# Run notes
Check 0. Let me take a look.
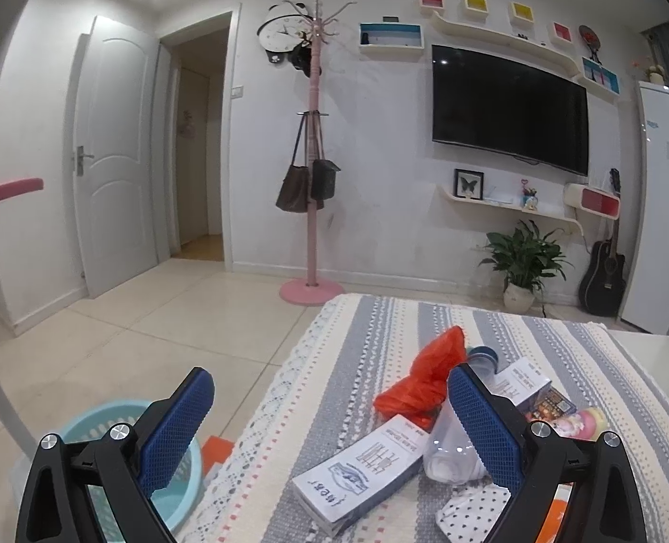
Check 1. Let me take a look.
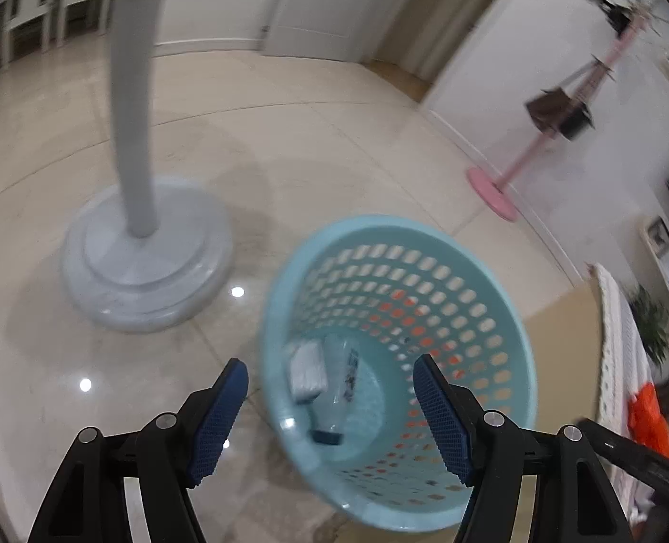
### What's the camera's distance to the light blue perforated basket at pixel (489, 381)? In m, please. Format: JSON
{"value_m": 0.28}

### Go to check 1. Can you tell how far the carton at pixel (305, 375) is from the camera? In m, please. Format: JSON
{"value_m": 0.30}

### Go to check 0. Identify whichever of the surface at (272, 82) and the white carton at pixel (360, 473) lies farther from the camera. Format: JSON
{"value": "surface at (272, 82)"}

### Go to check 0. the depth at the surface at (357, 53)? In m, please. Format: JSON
{"value_m": 1.42}

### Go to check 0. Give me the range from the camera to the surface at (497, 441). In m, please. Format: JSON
{"value_m": 0.07}

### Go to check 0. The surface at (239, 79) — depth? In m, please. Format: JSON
{"value_m": 1.59}

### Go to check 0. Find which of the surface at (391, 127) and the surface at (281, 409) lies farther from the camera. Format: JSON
{"value": "surface at (391, 127)"}

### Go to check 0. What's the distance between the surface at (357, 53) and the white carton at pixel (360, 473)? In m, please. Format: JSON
{"value_m": 1.93}

